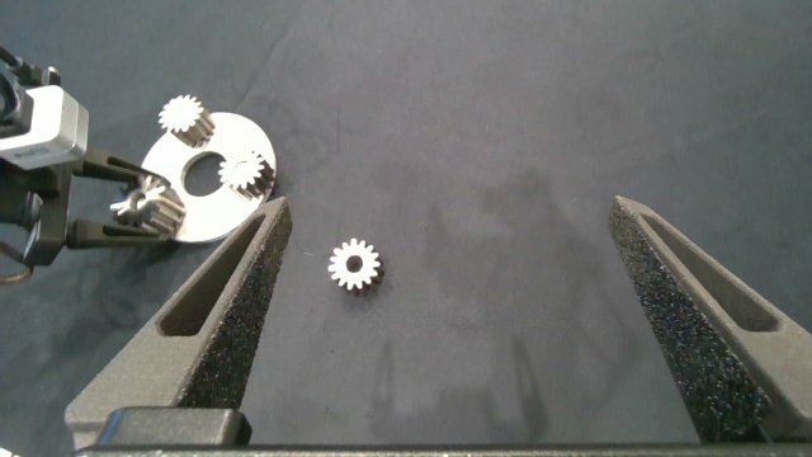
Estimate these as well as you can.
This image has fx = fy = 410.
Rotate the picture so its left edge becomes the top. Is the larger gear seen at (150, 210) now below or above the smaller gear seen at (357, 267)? above
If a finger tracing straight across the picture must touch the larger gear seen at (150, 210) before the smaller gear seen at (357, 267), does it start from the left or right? left
